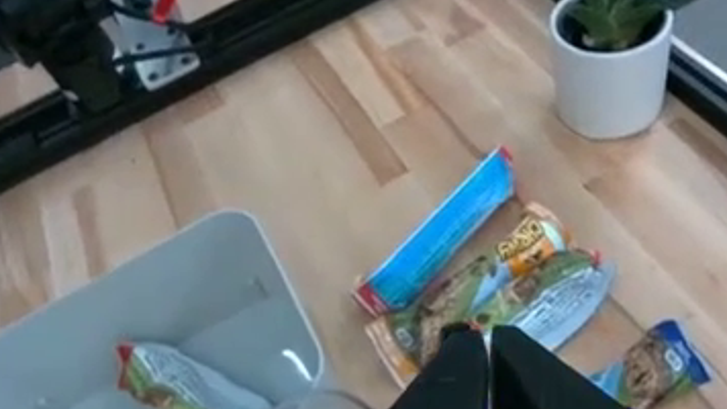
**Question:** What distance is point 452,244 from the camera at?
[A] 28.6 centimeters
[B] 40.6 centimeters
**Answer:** [B]

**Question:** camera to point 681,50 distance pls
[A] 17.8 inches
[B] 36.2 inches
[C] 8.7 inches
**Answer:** [A]

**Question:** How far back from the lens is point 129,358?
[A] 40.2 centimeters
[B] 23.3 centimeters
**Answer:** [A]

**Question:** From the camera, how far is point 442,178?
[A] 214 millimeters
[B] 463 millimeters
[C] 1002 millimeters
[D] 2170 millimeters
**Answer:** [B]

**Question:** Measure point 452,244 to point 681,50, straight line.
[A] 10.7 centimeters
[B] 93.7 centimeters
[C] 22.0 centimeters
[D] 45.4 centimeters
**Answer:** [C]

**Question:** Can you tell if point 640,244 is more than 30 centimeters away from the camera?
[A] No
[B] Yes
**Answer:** [B]

